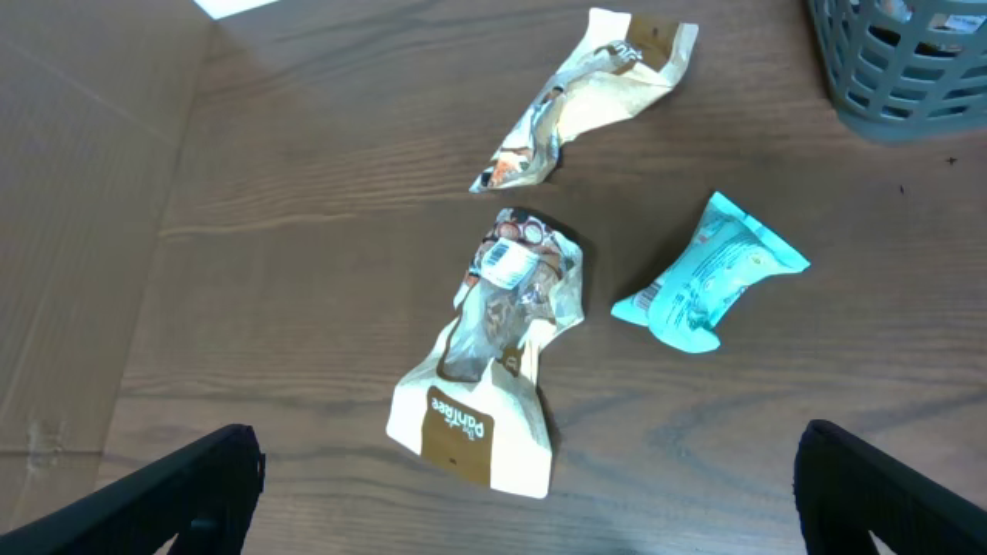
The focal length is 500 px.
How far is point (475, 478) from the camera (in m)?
0.39
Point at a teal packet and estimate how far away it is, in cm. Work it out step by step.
Location: (737, 253)
Opposite edges: (662, 340), (763, 226)
Apparent size = √((763 - 662)² + (340 - 226)²) = 152 px
Physical size ≈ 11.5 cm
Distance = focal length × physical size / apparent size = 500 × 11.5 / 152 = 37.8 cm
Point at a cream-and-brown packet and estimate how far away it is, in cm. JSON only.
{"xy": [622, 70], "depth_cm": 40.9}
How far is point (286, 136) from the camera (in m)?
0.60
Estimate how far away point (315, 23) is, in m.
0.65
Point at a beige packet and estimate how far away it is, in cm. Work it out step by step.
Location: (468, 417)
Opposite edges: (463, 477), (517, 208)
Apparent size = √((517 - 463)² + (477 - 208)²) = 274 px
Physical size ≈ 22.4 cm
Distance = focal length × physical size / apparent size = 500 × 22.4 / 274 = 40.9 cm
